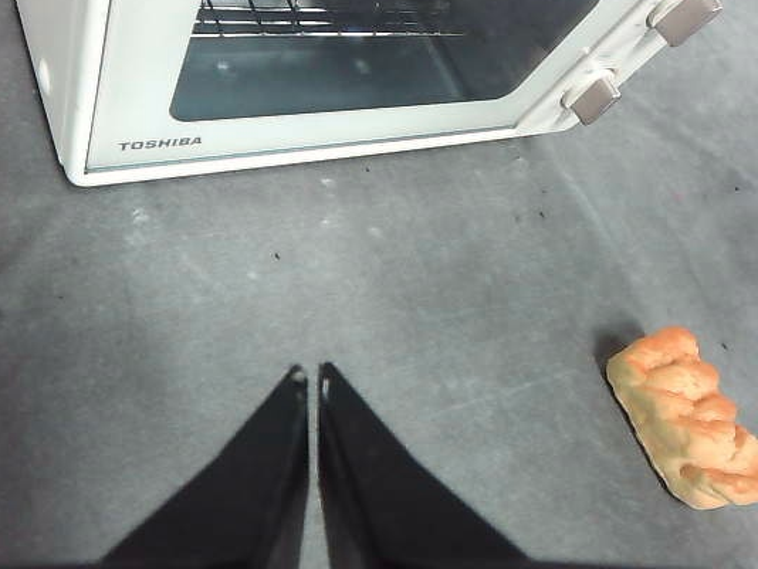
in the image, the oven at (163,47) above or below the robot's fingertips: above
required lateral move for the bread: right
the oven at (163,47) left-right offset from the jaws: 5.9 centimeters to the left
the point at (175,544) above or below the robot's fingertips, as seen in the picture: below
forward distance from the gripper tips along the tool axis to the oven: 14.7 centimeters
